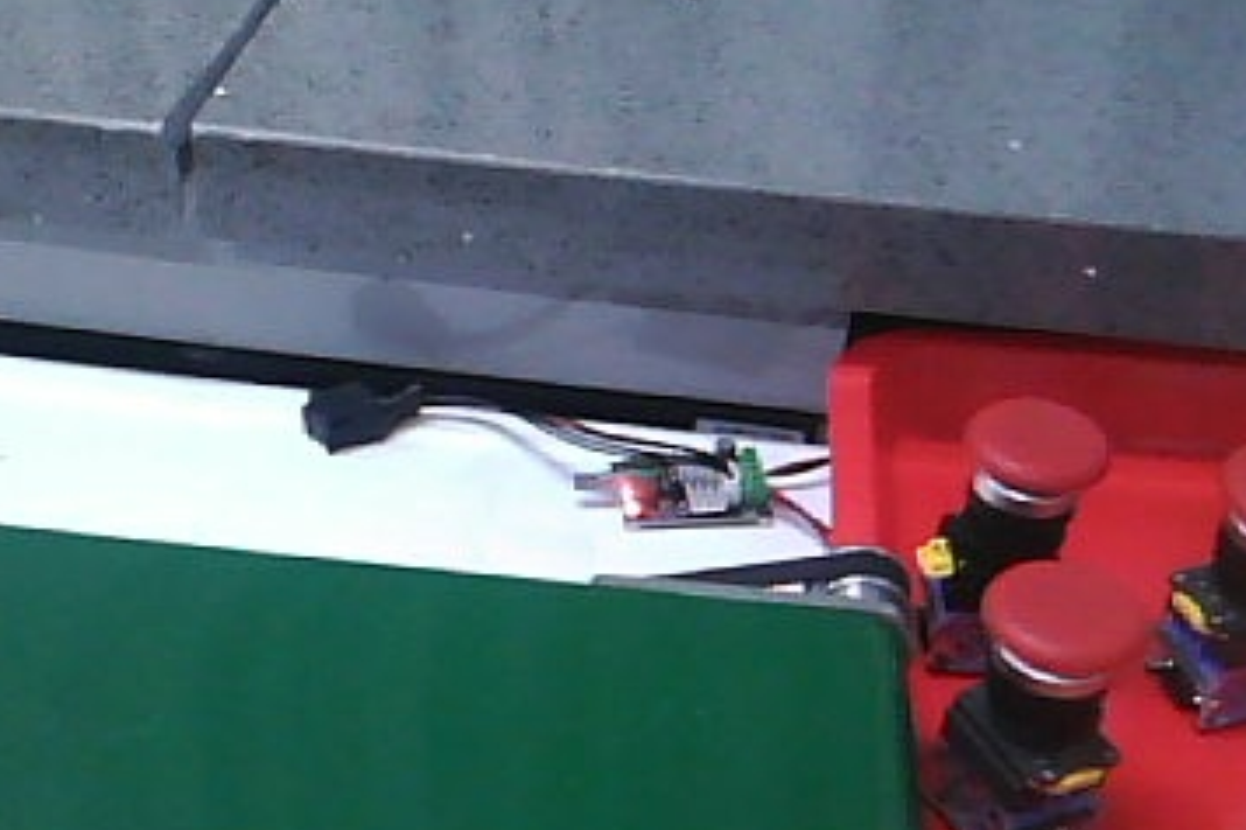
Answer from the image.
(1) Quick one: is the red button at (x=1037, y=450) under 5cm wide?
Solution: Yes.
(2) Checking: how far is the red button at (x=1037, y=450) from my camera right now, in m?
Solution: 0.451m.
